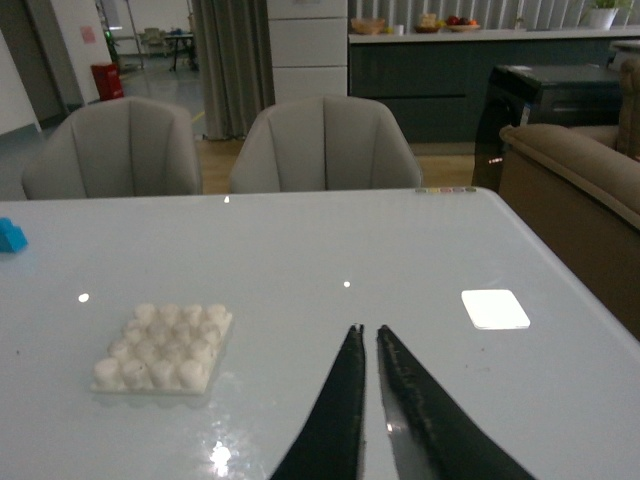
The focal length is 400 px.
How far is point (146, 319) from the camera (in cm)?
50.1
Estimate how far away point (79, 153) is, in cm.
99.0
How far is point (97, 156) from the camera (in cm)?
99.3
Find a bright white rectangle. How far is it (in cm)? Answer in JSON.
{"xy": [492, 309], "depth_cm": 54.7}
